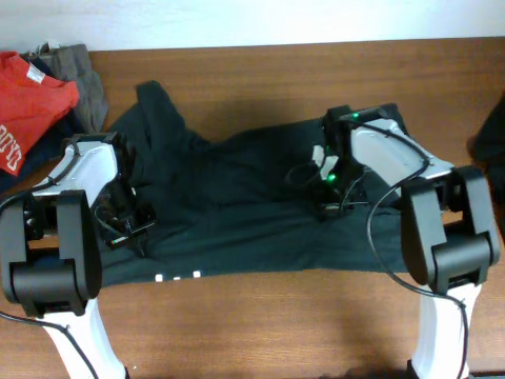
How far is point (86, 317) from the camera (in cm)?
56.4
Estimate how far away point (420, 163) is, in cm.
58.3
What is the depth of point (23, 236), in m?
0.52
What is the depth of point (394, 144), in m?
0.64
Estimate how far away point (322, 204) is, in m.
0.84
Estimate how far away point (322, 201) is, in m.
0.84
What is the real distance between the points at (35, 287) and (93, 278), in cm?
6.0
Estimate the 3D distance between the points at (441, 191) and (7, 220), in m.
0.49
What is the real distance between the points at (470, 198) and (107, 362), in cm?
50.5
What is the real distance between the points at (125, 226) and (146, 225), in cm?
3.6
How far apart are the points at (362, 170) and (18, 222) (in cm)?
51.4
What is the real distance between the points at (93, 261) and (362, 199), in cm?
50.4
